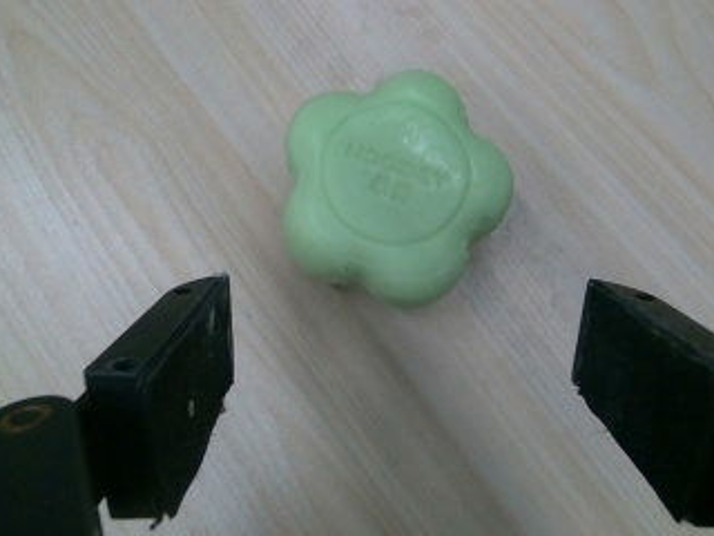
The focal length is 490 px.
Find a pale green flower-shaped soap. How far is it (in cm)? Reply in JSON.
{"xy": [404, 184], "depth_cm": 12.6}
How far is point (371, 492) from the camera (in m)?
0.149
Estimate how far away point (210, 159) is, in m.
0.162
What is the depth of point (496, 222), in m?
0.131
